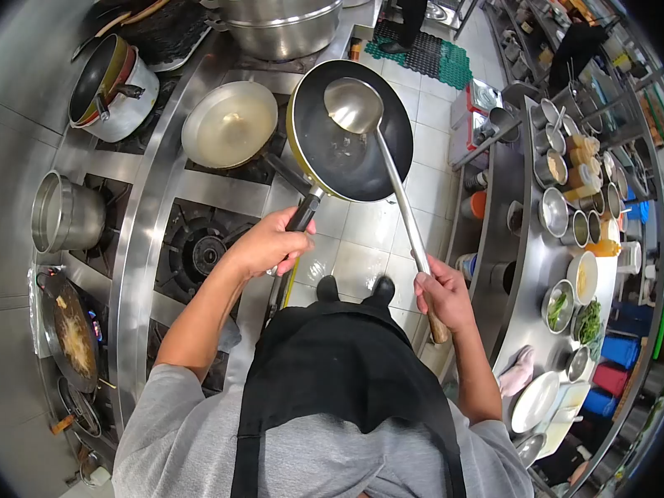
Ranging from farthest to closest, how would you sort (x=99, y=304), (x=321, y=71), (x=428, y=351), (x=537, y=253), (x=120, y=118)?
1. (x=428, y=351)
2. (x=537, y=253)
3. (x=99, y=304)
4. (x=120, y=118)
5. (x=321, y=71)

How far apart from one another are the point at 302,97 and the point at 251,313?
54.2 cm

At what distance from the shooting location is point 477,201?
116.2cm

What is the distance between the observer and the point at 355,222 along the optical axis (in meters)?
1.416

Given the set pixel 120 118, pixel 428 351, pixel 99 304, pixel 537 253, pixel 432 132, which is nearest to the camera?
pixel 120 118

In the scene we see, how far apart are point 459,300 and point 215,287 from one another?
373 millimetres

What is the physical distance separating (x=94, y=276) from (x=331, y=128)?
2.615ft

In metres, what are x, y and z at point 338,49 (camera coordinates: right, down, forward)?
(0.037, -0.699, 0.695)

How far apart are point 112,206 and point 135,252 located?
183mm

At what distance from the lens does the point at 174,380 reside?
0.264m

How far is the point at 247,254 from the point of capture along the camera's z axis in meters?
0.331

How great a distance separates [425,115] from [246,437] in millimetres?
1790

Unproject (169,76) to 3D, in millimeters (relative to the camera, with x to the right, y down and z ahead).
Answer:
(-526, -571, 565)

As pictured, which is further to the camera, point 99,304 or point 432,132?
point 432,132

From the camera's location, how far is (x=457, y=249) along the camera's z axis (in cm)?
126.4

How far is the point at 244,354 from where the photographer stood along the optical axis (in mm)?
647

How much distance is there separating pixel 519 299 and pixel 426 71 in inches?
66.37

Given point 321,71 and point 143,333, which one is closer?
point 321,71

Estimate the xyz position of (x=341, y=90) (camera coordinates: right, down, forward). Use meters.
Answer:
(0.022, -0.305, 0.425)

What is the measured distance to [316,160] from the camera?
468 mm

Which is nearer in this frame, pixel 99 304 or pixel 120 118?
pixel 120 118

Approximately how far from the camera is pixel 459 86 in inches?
56.73

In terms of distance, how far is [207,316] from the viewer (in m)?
0.326
